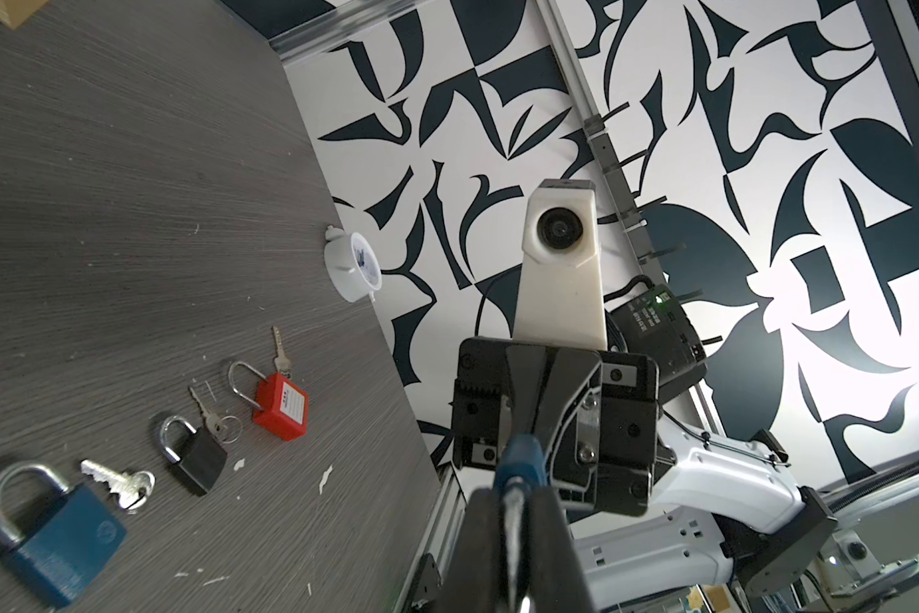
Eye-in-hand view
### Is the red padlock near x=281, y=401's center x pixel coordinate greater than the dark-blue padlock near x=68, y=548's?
yes

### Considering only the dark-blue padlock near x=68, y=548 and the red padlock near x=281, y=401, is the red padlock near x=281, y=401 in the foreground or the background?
the background

